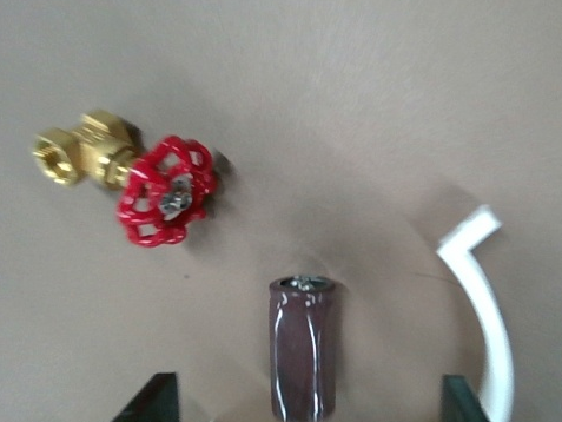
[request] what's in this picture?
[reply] a brass valve with a red handwheel, a dark brown cylinder that looks like a capacitor and a curved white piece sit on a plain beige-grey surface, with dark gripper tips at the bottom edge.
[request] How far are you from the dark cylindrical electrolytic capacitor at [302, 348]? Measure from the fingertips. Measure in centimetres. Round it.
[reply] 4 centimeters
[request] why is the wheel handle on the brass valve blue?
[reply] it isn't blue, the wheel handle is red.
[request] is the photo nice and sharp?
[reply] not really, it's a bit soft and blurry, especially around the white curved piece.
